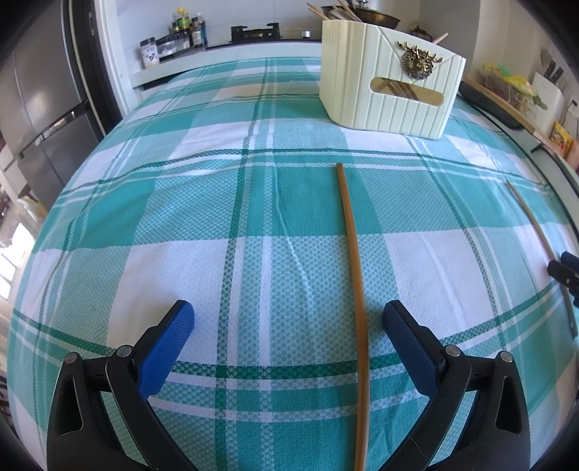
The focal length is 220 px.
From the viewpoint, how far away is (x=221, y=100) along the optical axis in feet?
0.934

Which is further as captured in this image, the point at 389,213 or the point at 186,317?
the point at 389,213

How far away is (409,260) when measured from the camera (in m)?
0.126

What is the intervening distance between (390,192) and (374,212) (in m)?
0.031

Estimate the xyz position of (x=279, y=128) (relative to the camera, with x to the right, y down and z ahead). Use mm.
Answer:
(-8, -118, 218)

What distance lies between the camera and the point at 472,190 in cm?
16.9

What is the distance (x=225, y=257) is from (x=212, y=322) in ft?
0.131

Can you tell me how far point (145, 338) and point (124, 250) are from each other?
3.60 inches

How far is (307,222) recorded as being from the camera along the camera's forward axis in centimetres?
14.4

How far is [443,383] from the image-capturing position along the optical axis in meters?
0.047

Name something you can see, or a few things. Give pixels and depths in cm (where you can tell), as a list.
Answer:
- cream ribbed holder box [389,78]: 16.5 cm
- fridge [39,90]
- brown chopstick [353,261]: 12.5 cm

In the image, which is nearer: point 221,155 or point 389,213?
point 389,213

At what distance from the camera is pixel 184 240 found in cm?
13.6

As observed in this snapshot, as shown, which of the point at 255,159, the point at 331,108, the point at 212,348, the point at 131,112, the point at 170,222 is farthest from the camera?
the point at 131,112

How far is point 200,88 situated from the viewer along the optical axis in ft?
1.137

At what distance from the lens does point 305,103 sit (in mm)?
265

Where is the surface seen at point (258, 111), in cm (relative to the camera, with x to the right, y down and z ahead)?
(-3.7, -16.3, 24.9)

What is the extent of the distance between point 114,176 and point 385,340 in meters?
0.285
